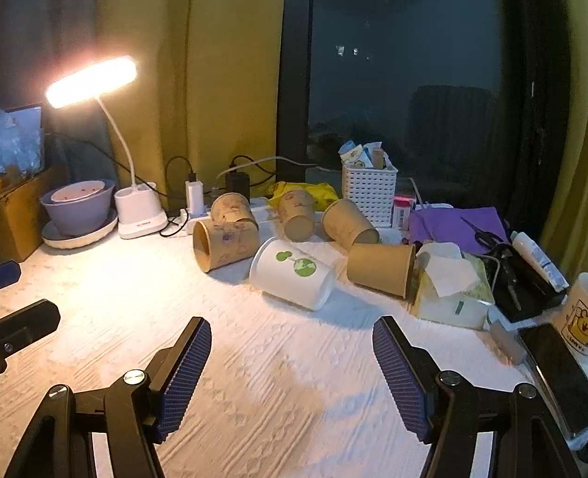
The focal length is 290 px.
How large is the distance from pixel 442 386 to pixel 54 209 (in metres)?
0.574

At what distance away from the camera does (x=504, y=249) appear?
387 millimetres

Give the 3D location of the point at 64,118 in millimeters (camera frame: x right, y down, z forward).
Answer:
(-511, -273, 446)

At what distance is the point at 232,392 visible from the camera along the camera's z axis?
0.732 ft

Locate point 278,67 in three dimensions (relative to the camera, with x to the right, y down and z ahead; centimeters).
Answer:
(-2.8, -31.9, 46.5)

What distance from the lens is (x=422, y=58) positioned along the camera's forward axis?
0.610 metres

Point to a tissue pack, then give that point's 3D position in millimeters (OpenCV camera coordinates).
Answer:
[451,287], at (172, 52, 276)

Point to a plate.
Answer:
(82,240)

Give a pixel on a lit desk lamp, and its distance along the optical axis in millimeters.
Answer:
(135, 214), 502 millimeters

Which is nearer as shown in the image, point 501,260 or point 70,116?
point 501,260

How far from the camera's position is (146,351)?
0.834 feet

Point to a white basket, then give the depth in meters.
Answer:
[367,193], 0.517 meters

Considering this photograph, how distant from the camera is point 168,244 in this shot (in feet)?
1.517

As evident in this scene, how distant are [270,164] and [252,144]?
2.47 inches

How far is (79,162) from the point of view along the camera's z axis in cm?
49.2

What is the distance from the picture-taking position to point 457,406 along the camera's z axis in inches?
2.32

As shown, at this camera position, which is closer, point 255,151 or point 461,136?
point 255,151

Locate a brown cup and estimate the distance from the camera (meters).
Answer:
(226, 245), 0.380 meters

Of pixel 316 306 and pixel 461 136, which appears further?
pixel 461 136

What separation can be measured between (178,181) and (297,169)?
25.5 centimetres

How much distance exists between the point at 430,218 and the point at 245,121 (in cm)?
39.5

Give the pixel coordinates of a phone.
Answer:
(562, 374)

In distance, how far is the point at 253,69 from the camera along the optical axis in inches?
18.09
